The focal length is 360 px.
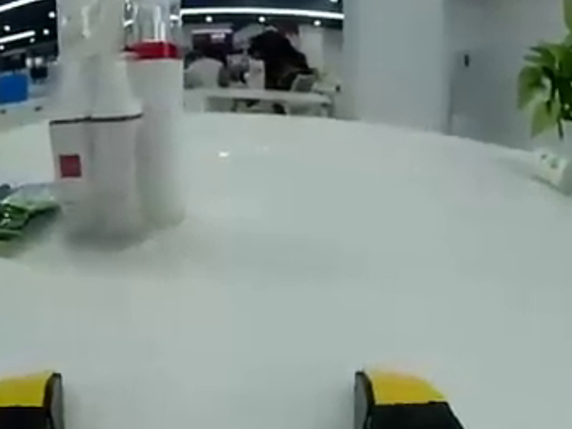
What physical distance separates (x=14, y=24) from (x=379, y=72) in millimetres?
5039

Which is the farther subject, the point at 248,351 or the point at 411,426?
the point at 248,351

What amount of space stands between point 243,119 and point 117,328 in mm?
797

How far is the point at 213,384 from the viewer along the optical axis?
0.407ft

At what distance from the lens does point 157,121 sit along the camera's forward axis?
217 mm

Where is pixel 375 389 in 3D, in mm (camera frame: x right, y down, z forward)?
(30, 52, 98)

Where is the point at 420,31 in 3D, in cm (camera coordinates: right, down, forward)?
(109.6, -137.5, 237.2)

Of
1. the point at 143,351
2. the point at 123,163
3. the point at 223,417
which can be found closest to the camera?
the point at 223,417

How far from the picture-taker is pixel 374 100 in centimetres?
258.6

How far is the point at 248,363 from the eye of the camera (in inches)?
5.39

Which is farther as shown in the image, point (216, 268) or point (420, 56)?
point (420, 56)

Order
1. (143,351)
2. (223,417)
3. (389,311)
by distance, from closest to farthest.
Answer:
(223,417) → (143,351) → (389,311)

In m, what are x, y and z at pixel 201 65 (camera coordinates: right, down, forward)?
(-0.848, -1.612, 3.539)

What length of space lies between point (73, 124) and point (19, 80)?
330.9cm

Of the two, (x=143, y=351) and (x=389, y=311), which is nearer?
(x=143, y=351)

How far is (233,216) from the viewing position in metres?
0.283

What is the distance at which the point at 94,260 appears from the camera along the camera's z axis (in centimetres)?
19.6

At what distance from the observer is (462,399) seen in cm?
12.3

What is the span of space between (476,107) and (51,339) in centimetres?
338.3

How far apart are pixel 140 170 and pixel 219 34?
501.9 centimetres

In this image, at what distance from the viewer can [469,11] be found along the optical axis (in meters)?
2.743

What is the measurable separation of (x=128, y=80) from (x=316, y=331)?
0.178 metres

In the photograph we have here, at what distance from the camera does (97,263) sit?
7.63 inches
